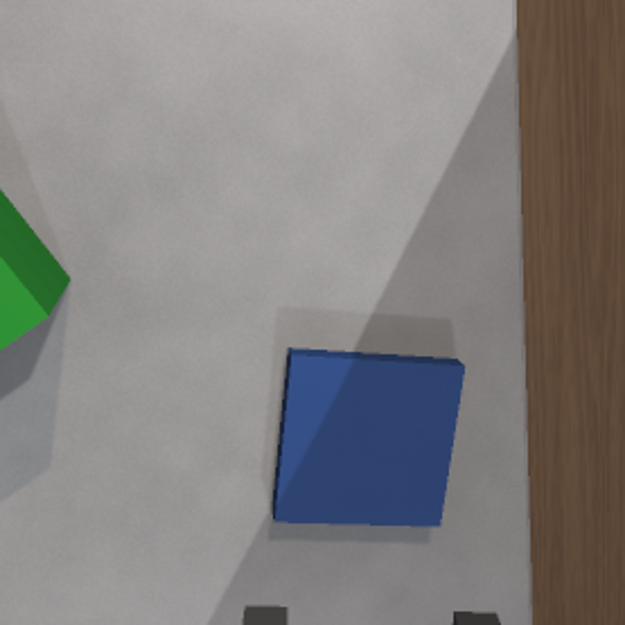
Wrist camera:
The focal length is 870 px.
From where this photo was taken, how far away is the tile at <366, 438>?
24.9 centimetres
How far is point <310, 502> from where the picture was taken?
25.0 centimetres
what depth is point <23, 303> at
18.8 centimetres
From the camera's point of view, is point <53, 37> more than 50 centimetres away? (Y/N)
N
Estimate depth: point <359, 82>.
23.6 centimetres
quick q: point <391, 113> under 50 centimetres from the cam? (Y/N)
Y
